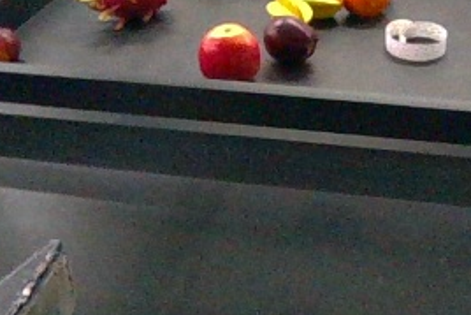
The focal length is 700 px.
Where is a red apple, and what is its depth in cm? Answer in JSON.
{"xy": [227, 48], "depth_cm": 100.9}
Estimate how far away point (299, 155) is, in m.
0.81
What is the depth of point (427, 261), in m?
0.72
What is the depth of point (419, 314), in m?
0.66
